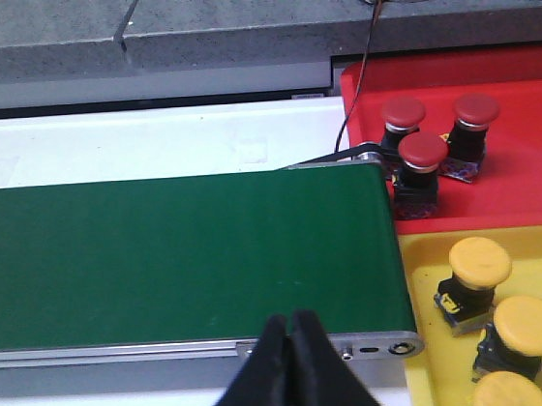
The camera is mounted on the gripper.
the red button near (475, 108) grip opening - 0.04 meters
